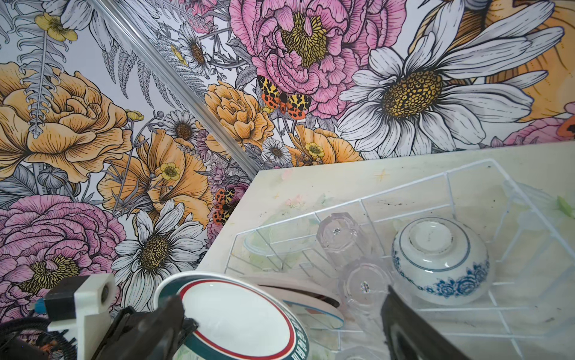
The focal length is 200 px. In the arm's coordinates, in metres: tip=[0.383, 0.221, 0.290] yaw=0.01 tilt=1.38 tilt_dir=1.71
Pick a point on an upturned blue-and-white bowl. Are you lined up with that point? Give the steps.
Upturned blue-and-white bowl: at (442, 265)
Going straight down, the gripper lands: below the picture
Gap right in the picture ≈ 0.093 m
Gap up in the picture ≈ 0.088 m
Picture right, in the arm's axes = (cos(yaw), sin(yaw)) = (cos(0.01), sin(0.01)) = (1.000, 0.010)
Picture up, in the arm's axes = (-sin(yaw), cos(yaw)) = (-0.010, 1.000)
Move = gap right × picture right + gap up × picture up = 0.093 × (1.000, 0.010) + 0.088 × (-0.010, 1.000) = (0.092, 0.089) m
Target = tip + move = (0.383, 0.221) + (0.092, 0.089) = (0.475, 0.310) m
Length of the move = √(0.092² + 0.089²) = 0.128 m
Lined up (within 0.02 m)? 0.128 ≥ 0.02, so no
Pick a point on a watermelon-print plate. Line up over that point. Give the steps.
Watermelon-print plate: at (311, 299)
Going straight down, the gripper lands: below the picture
Gap right in the picture ≈ -0.062 m
Gap up in the picture ≈ 0.076 m
Picture right, in the arm's axes = (cos(yaw), sin(yaw)) = (cos(0.01), sin(0.01)) = (1.000, 0.010)
Picture up, in the arm's axes = (-sin(yaw), cos(yaw)) = (-0.010, 1.000)
Move = gap right × picture right + gap up × picture up = -0.062 × (1.000, 0.010) + 0.076 × (-0.010, 1.000) = (-0.063, 0.075) m
Target = tip + move = (0.383, 0.221) + (-0.063, 0.075) = (0.320, 0.296) m
Length of the move = √((-0.063)² + 0.075²) = 0.098 m
Lined up before moving (within 0.02 m)? 0.098 ≥ 0.02, so no
